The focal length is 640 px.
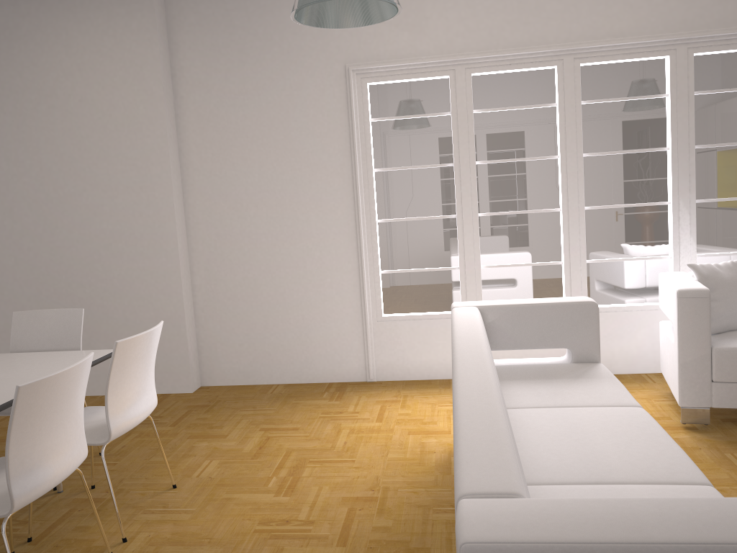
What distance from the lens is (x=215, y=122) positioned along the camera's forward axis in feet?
16.8

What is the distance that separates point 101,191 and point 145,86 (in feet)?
2.98

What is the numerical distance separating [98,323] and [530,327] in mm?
3572

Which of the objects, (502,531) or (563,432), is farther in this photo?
(563,432)

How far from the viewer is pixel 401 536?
2812mm

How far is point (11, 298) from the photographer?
5.33 meters

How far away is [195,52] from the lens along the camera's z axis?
5091 millimetres

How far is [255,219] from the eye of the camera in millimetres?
5181

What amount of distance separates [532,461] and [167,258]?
3.68 m

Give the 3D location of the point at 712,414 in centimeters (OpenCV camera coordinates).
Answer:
(215, 95, 400)

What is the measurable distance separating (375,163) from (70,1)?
2.69 m

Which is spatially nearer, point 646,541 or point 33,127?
point 646,541

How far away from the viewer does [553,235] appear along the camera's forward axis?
4.95 m

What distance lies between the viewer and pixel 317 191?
5.09m

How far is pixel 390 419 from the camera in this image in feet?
14.1

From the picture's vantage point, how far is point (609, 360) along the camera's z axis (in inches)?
195

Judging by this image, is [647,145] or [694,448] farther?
[647,145]

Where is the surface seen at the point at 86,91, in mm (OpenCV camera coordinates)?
(-2231, -1356, 5053)

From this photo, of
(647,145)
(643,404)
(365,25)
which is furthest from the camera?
(647,145)

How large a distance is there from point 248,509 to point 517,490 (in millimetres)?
2142

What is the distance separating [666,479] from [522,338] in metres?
1.50

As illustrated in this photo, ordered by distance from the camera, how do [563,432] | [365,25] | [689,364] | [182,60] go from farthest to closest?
1. [182,60]
2. [689,364]
3. [365,25]
4. [563,432]

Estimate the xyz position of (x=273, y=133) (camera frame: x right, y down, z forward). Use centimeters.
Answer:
(-75, -103, 508)
